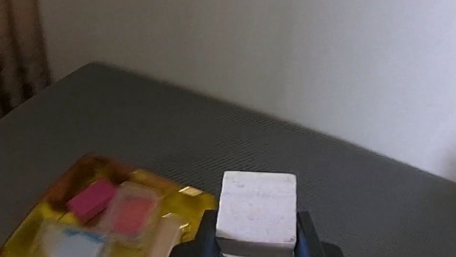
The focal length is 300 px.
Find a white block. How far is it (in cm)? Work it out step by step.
Position in the image: (257, 212)
Edge pixels: (217, 214), (296, 217)
Size in pixels = sqrt((296 - 217)^2 + (217 - 214)^2) = 79 px
True size ≈ 3.1 cm
Distance = focal length * true size / size in pixels = 300 * 3.1 / 79 = 11.8 cm
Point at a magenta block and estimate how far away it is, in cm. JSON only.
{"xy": [91, 197], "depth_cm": 32.3}
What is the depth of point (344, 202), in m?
0.406
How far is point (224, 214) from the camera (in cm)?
11.5
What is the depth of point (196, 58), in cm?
54.9
